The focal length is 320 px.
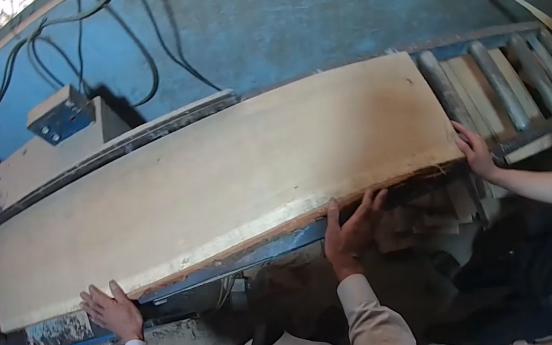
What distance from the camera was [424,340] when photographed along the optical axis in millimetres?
1181

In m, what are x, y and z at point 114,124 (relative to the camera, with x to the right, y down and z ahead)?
(-0.516, -0.159, 0.915)

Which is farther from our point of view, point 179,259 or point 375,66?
point 375,66

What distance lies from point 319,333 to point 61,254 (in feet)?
3.516

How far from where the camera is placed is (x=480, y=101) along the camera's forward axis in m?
0.971

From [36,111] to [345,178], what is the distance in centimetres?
88.4

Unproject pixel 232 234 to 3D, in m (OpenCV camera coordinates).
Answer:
(-0.090, 0.126, 0.649)

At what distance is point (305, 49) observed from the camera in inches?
52.55

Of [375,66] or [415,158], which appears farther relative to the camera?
[375,66]

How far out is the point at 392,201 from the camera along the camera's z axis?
25.52 inches

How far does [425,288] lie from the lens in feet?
4.448

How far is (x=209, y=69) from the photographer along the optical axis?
1256mm

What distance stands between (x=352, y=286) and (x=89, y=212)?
25.98 inches

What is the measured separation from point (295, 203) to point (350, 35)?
3.260ft

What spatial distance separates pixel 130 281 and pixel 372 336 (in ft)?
1.719

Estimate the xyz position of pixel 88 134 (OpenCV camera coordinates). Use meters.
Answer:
(-0.578, -0.124, 0.856)

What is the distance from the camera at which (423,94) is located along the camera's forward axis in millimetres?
708

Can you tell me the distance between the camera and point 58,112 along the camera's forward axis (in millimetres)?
735

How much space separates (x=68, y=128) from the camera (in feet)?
2.637

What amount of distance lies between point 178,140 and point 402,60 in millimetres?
588
